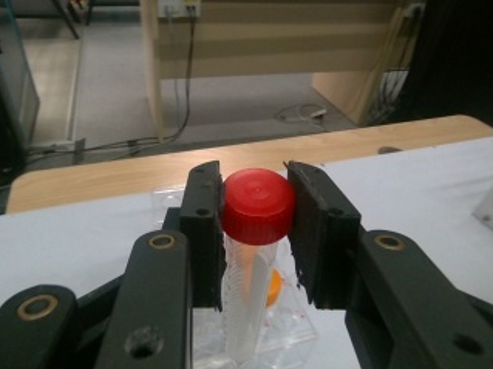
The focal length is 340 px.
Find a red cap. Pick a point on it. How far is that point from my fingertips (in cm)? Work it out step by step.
Where the fingertips would meet: pixel (248, 191), depth: about 11.2 cm
Red cap: pixel (258, 193), depth: about 10.0 cm
Ahead = object depth - fingertip depth = 10.0 - 11.2 = -1.2 cm
Right of the fingertips: about 0.2 cm
Down from the fingertips: about 0.1 cm
Straight-line distance = sqrt(ahead^2 + right^2 + down^2) = sqrt((-1.2)^2 + 0.2^2 + 0.1^2) = 1.2 cm
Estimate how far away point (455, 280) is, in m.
0.322
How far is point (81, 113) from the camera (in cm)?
190.0
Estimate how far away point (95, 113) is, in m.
1.911
